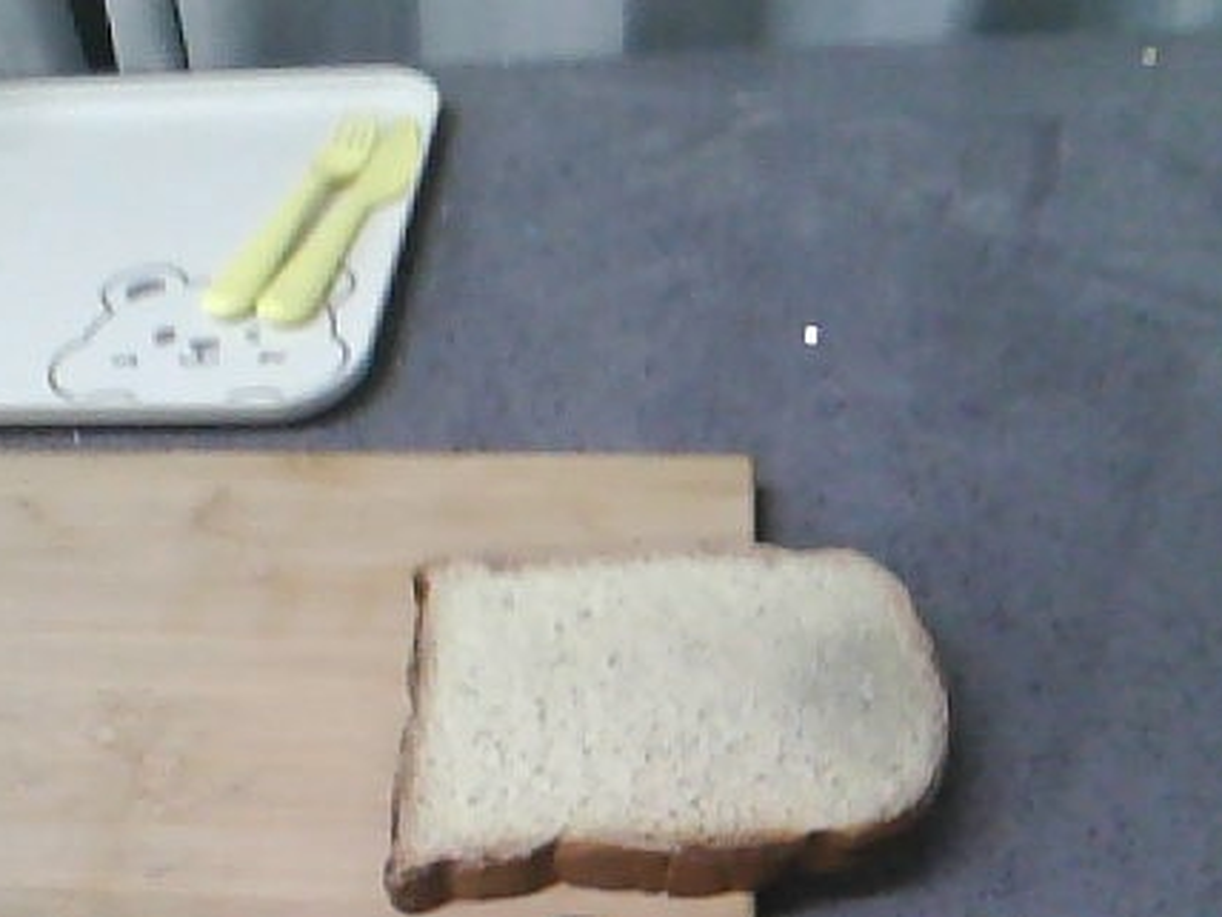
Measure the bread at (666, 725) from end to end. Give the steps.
Actual span ≈ 13.5 cm
Edge pixels: (403, 736), (945, 715)
Span in pixels = √((945 - 403)² + (736 - 715)²) = 542 px
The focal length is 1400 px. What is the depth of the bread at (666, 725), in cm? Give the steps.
Depth = focal length × actual span / span in pixels = 1400 × 13.5 / 542 = 34.9 cm
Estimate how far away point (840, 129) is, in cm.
61.8
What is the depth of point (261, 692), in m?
0.39
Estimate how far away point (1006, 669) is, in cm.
39.7
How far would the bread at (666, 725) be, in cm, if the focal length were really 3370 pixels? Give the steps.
Depth = focal length × actual span / span in pixels = 3370 × 13.5 / 542 = 83.9 cm
